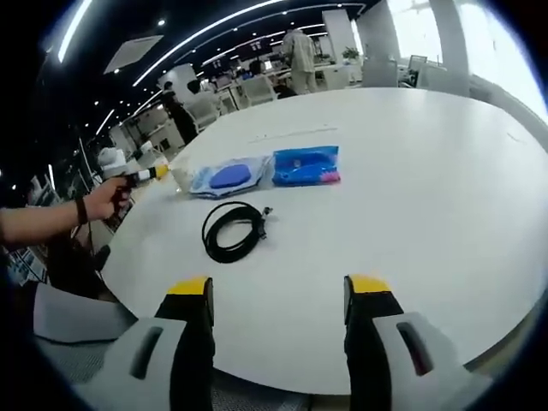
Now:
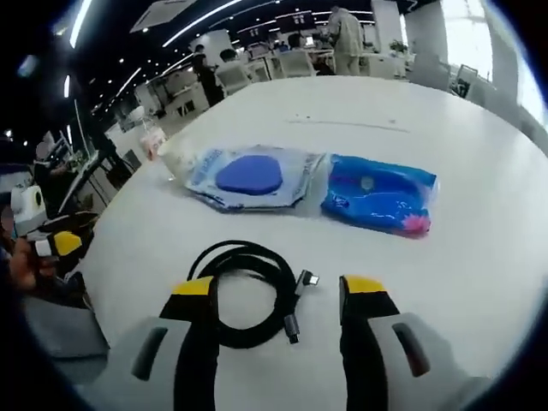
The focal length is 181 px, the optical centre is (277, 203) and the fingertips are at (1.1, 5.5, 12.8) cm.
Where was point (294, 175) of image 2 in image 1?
[257, 169]
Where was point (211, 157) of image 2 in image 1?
[203, 171]
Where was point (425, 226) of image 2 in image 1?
[335, 176]
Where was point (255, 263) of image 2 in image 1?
[238, 214]
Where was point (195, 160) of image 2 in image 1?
[194, 174]
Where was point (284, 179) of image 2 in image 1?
[251, 173]
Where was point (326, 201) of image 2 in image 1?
[275, 177]
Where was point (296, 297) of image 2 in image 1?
[263, 220]
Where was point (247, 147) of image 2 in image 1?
[226, 162]
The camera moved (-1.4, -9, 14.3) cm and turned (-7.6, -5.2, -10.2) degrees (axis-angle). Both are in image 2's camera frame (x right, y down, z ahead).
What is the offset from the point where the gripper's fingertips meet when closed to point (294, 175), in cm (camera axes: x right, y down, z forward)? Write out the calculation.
Match in image 1: (257, 169)
Lens distortion: small
Corrected for the turn = (257, 169) rotated by (7.6, 5.2, 10.2) degrees = (282, 142)
Disparity in y = 142 - 175 = -33 px
Pixels from centre = 142 - 203 = -61 px
Depth = (focal length * move down - pixels from centre * move ahead) / disparity = (181 * (-9) - (-61) * 14.3) / (-33) = (-1629 - (-872.3)) / (-33) = -756.7 / (-33) = 22.9 cm
Right of the camera ~ 2.3 cm
Down from the camera ~ -3.5 cm
Offset = (right, down, depth) - fingertips = (2.3, -3.5, 22.9) - (1.1, 5.5, 12.8) = (1.2, -9.0, 10.1) cm
Between the fingers? no
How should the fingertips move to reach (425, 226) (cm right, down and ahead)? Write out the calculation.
Match in image 1: (335, 176)
Lens distortion: too large to triangulate
Estimated depth ~ 14.1 cm
Right of the camera ~ 15.5 cm
Down from the camera ~ 2.5 cm
Offset = (right, down, depth) - fingertips = (15.5, 2.5, 14.1) - (1.1, 5.5, 12.8) = (14.4, -3.0, 1.3) cm
Between the fingers? no
